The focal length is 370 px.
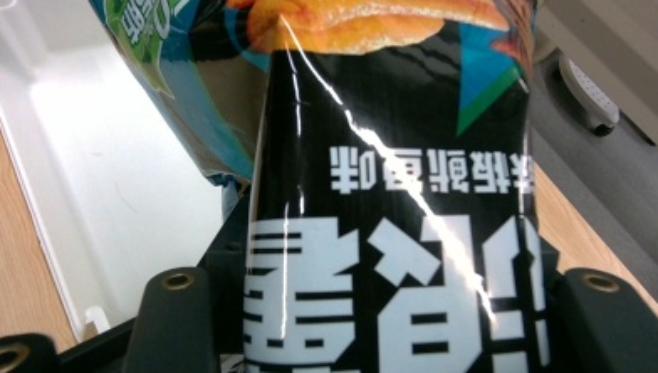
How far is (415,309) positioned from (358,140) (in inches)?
1.16

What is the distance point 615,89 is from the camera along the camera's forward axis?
1.14 m

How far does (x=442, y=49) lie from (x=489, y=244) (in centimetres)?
3.5

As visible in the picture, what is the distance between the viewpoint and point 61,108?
295 millimetres

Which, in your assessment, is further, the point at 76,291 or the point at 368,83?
the point at 76,291

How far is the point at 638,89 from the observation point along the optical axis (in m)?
1.09

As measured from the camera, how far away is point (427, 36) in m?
0.06

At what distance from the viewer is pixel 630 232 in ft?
4.48

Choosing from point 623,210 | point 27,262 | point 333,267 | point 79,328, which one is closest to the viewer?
point 333,267

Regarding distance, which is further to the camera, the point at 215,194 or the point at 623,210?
the point at 623,210

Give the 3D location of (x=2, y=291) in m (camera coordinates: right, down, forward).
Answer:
(-0.203, 0.065, 0.227)

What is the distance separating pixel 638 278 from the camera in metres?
1.26

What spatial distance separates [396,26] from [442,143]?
0.02 meters

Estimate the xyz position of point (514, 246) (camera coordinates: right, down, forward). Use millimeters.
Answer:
(32, 10, 63)

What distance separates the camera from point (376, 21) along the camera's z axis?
0.06m

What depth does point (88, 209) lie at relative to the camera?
0.866 feet

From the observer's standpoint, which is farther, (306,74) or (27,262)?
(27,262)

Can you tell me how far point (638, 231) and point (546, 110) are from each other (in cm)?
59.9

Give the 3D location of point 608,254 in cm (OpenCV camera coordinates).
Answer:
(31.7, 7.7, 40.6)

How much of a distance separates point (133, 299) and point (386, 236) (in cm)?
24.1

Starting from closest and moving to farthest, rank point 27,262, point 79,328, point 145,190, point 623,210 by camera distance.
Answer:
1. point 79,328
2. point 27,262
3. point 145,190
4. point 623,210

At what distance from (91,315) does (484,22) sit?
193 millimetres

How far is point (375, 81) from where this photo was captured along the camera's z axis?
6.2 cm
